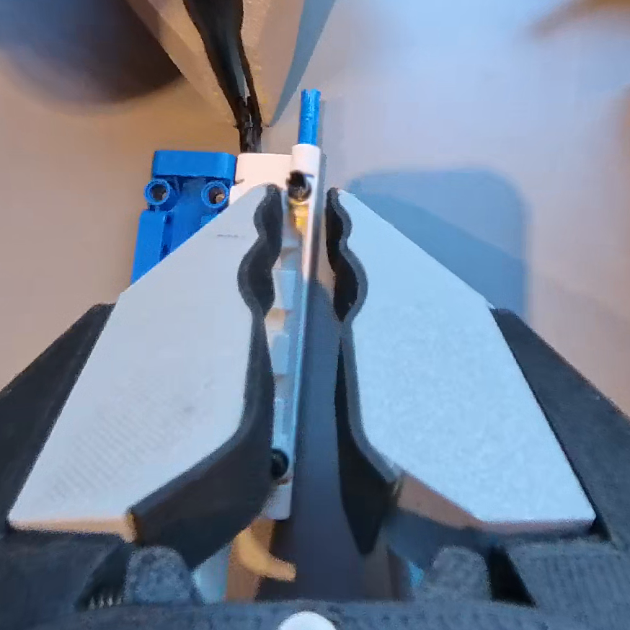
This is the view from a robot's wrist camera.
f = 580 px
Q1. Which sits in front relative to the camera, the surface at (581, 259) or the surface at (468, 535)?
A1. The surface at (468, 535)

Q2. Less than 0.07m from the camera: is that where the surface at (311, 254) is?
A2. No

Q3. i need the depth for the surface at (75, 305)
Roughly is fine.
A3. Around 0.16m

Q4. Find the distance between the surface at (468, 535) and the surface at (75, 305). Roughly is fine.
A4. Around 0.13m

